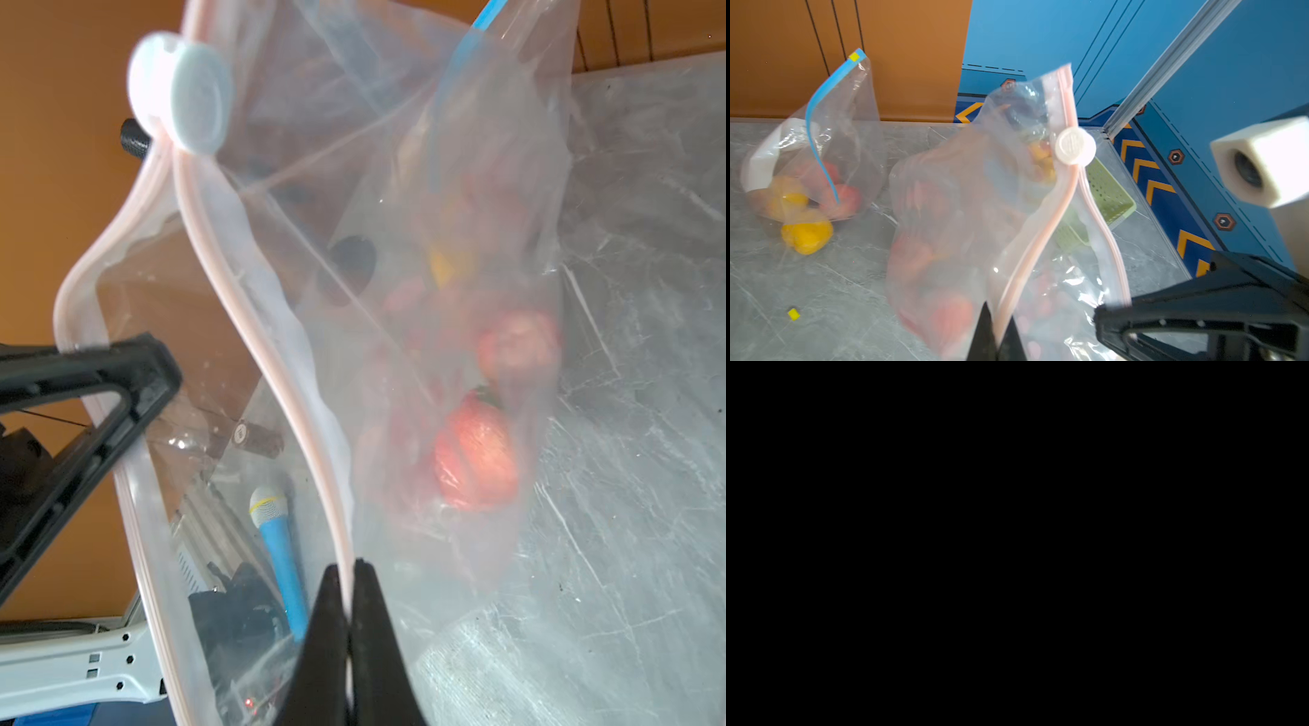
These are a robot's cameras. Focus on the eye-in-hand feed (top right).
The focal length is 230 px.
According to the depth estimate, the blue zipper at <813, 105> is 288 millimeters from the camera.
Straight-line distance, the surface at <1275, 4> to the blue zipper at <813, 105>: 900 millimeters.
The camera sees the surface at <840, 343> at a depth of 327 millimeters.
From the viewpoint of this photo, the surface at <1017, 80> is 624 millimeters away.
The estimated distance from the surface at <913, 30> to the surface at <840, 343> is 523 millimeters.
